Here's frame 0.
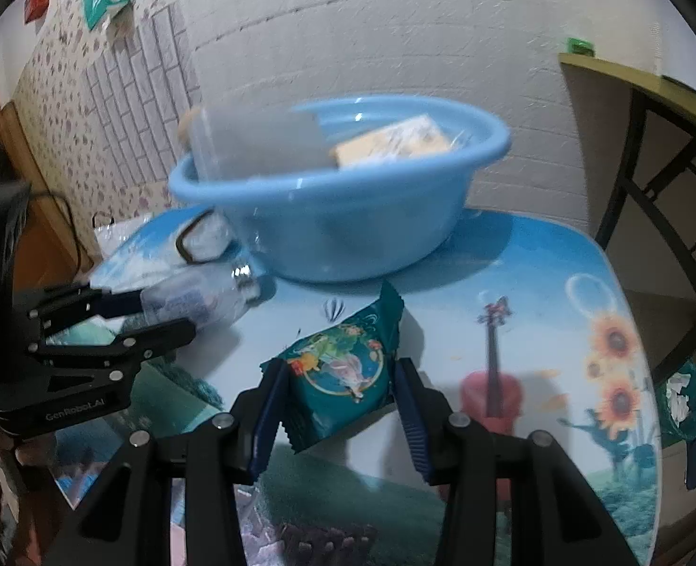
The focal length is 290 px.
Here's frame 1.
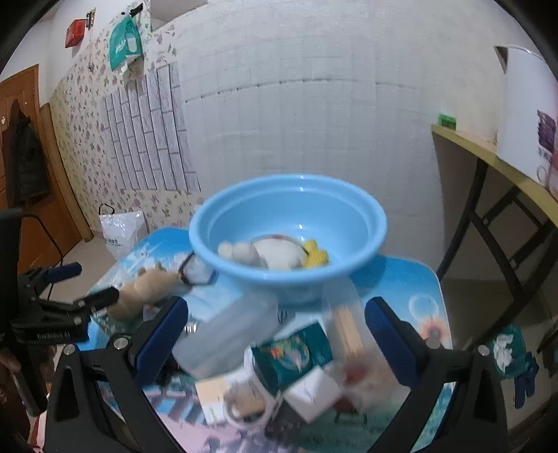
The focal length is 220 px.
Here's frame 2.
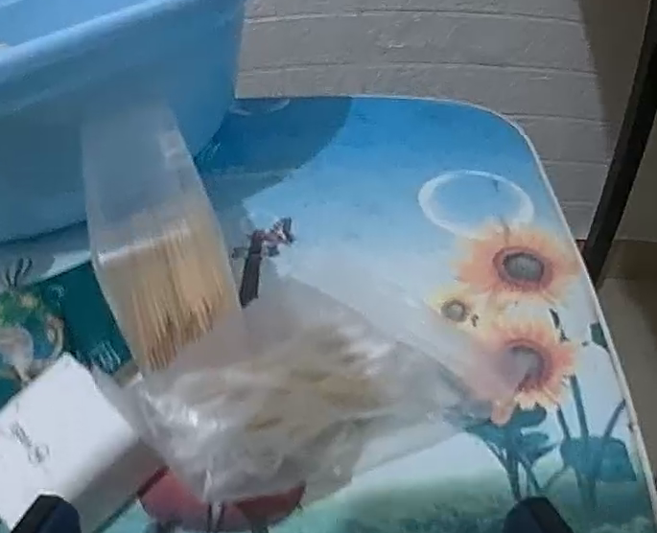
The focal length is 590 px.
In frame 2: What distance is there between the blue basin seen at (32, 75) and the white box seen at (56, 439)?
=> 11.8 cm.
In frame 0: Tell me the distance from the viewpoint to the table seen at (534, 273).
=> 18.8 cm.
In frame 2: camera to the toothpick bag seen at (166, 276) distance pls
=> 14.6 cm.
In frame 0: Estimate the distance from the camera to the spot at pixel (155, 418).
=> 13.7 cm.
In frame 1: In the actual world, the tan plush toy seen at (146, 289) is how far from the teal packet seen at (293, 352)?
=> 20.2 cm.
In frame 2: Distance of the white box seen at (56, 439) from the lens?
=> 13.1 cm.
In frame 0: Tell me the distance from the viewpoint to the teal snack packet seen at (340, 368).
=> 12.2 cm.
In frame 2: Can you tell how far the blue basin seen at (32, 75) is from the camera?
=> 17.0 cm.
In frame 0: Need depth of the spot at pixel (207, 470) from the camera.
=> 5.4 cm.
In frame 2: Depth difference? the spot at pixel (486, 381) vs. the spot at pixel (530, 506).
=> 8.0 cm.
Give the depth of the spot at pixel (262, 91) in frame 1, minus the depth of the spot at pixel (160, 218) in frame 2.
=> 44.2 cm.
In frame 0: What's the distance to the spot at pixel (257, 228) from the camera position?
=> 15.6 cm.
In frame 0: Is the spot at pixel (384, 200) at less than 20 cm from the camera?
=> Yes.
